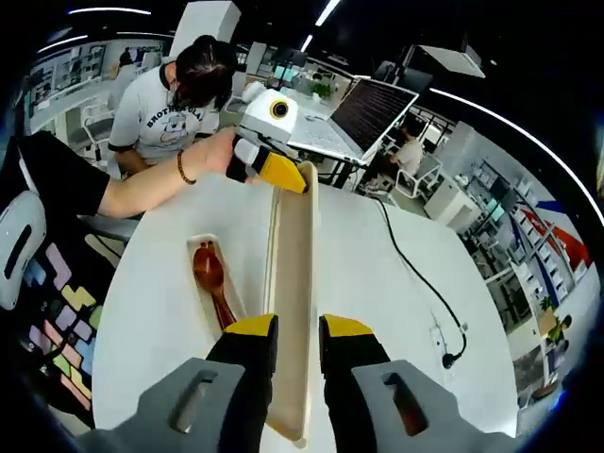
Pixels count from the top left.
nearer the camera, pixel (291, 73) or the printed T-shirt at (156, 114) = printed T-shirt at (156, 114)
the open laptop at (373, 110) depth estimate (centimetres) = 48.3
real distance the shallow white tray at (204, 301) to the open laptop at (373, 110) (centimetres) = 61.0
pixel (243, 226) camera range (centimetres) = 35.1
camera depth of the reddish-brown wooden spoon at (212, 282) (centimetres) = 23.5
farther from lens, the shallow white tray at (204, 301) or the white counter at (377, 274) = white counter
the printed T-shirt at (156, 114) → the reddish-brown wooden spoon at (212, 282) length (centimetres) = 61.6
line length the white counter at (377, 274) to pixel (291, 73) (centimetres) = 428.9
